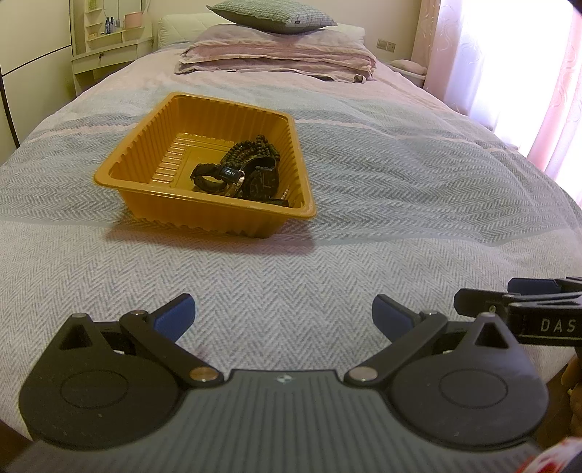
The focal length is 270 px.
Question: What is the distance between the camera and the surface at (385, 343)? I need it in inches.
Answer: 7.4 inches

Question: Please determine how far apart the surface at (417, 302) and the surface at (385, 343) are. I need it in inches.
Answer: 2.0 inches

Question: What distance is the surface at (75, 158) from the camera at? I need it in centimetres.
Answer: 37.8 centimetres

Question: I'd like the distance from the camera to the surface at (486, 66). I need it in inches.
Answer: 41.5 inches

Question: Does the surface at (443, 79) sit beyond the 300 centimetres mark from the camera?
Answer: no

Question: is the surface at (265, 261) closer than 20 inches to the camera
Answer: yes

